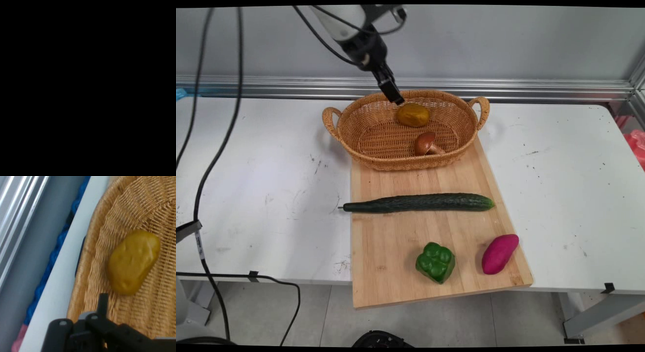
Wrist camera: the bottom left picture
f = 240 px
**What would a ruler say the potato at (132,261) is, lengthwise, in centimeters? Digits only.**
9.2

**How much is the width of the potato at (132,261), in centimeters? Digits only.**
5.5

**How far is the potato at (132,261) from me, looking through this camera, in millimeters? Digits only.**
305

